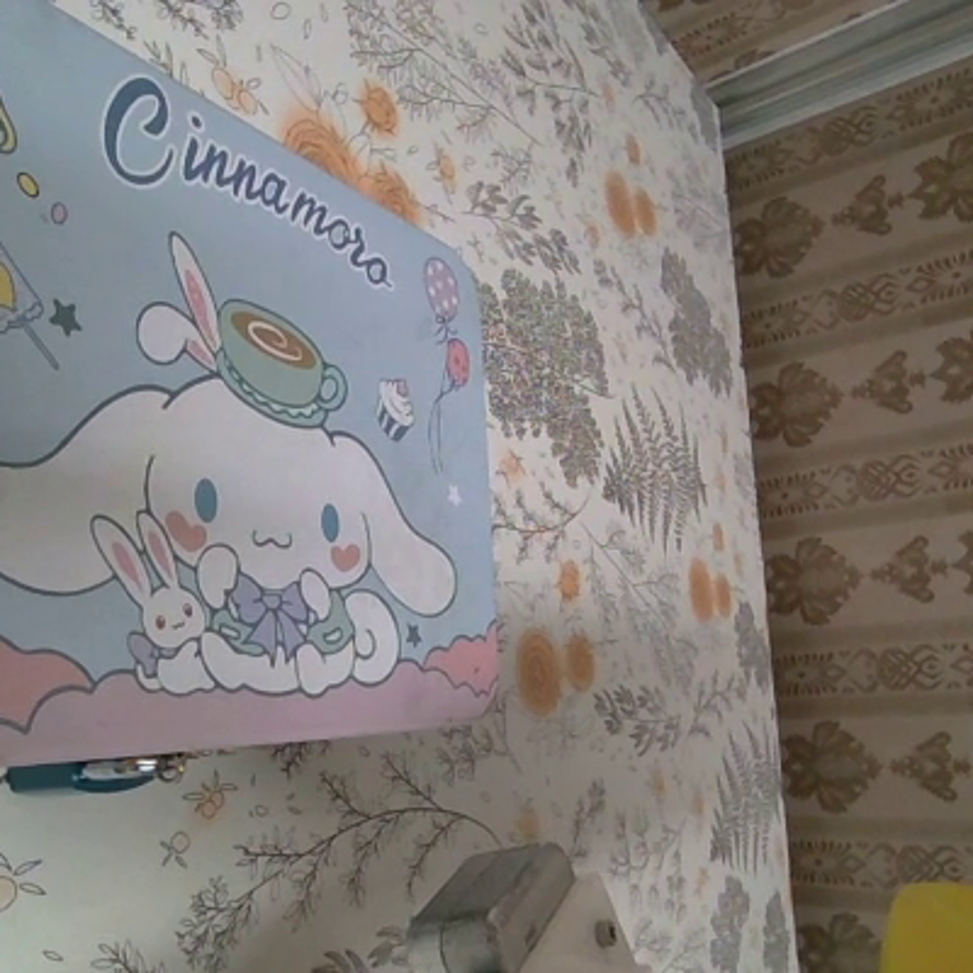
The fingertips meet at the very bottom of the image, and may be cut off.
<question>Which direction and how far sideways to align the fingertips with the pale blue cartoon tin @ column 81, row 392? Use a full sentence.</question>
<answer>Measured sideways from the fingers, the position of the pale blue cartoon tin @ column 81, row 392 is 0.057 meters to the left.</answer>
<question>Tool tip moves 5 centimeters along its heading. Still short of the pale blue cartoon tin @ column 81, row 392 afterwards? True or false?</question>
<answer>true</answer>
